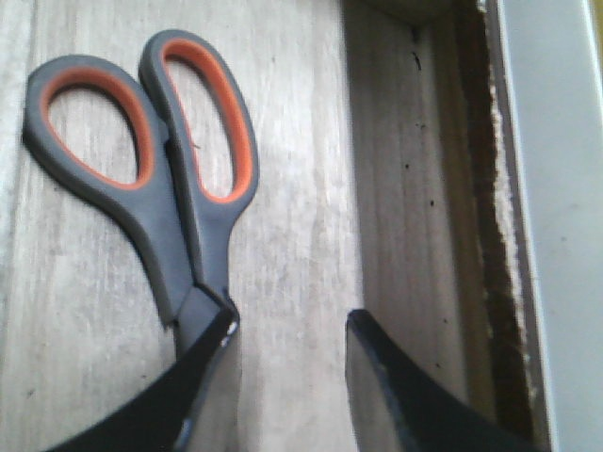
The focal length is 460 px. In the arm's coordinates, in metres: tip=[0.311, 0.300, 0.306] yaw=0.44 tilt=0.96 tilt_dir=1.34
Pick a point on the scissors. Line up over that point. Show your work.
Scissors: pixel (179, 225)
Going straight down, the gripper lands at: (180, 356)
Error right in the image ≈ -0.009 m
Error up in the image ≈ 0.045 m
Image right, in the arm's axes = (cos(yaw), sin(yaw)) = (cos(0.44), sin(0.44)) = (0.905, 0.426)
Image up, in the arm's axes = (-sin(yaw), cos(yaw)) = (-0.426, 0.905)
Move = error right × image right + error up × image up = -0.009 × (0.905, 0.426) + 0.045 × (-0.426, 0.905) = (-0.027, 0.037) m
Target = tip + move = (0.311, 0.300) + (-0.027, 0.037) = (0.284, 0.337) m
Length of the move = √((-0.027)² + 0.037²) = 0.046 m
Lined up to begin with (within 0.02 m)? 0.046 ≥ 0.02, so no
